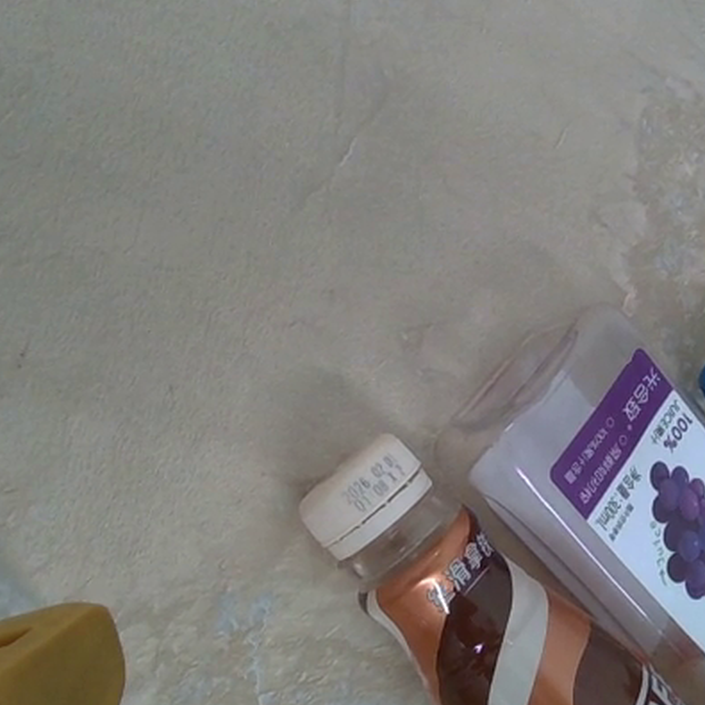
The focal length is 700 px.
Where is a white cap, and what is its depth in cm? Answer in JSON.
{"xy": [359, 502], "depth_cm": 16.6}
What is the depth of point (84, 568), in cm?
16.3
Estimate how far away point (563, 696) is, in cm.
16.2
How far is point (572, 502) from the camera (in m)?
0.182
